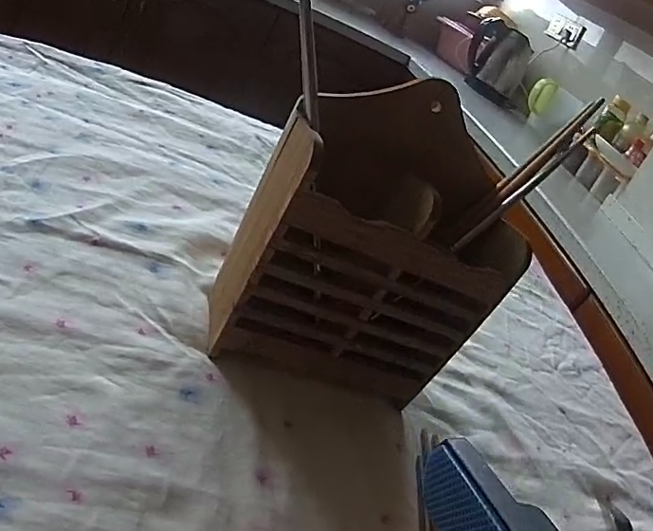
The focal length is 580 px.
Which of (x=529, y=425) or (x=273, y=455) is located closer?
(x=273, y=455)

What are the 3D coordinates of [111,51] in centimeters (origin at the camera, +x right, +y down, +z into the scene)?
(-51.2, -53.7, 131.2)

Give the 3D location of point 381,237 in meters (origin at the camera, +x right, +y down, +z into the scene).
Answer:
(0.028, -0.014, 0.294)

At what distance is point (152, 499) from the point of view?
9.16 inches

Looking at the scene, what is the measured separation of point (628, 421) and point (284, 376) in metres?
0.427

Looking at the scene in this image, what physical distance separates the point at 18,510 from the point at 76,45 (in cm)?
135.4

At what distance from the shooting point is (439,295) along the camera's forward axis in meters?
0.324

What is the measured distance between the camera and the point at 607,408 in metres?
0.548

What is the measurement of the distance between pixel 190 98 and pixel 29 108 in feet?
0.648

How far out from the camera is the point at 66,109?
1.522 feet

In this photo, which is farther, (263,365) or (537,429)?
(537,429)

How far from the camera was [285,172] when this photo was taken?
29.8 cm

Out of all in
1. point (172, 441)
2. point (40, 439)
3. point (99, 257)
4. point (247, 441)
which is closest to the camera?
point (40, 439)

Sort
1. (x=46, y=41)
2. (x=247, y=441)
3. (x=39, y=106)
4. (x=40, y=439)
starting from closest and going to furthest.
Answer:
(x=40, y=439), (x=247, y=441), (x=39, y=106), (x=46, y=41)

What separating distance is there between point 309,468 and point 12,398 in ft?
0.507

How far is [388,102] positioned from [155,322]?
181 mm

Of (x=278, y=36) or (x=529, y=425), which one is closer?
(x=529, y=425)

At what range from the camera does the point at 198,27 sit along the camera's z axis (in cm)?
132.2

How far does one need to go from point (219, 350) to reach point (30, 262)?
12.0cm

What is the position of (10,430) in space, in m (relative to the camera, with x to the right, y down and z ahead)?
(-0.133, 0.072, 0.218)

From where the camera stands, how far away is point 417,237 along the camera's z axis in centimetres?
29.8

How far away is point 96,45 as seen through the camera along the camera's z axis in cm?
129.4

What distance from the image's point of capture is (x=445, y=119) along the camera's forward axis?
0.332m
